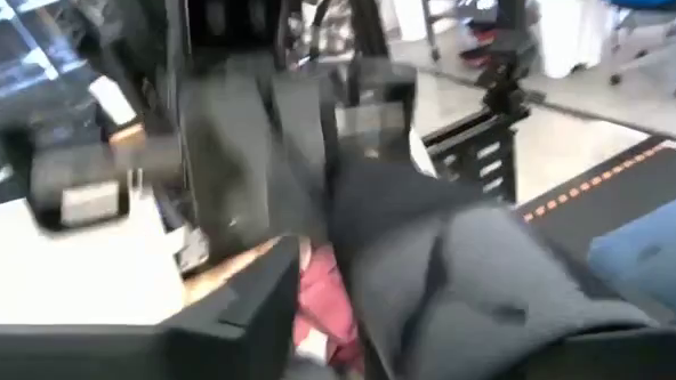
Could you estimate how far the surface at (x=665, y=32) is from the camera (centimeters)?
It's 249.4 centimeters away.
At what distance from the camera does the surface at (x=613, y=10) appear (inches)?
Looks like 93.9 inches.
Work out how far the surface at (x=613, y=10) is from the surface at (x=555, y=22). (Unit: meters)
That's roughly 0.399 meters.
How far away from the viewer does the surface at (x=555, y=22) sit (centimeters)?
235.6 centimeters, roughly.
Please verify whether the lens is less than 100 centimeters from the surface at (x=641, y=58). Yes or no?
No.
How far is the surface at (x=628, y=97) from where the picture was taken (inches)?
Approximately 82.8 inches.
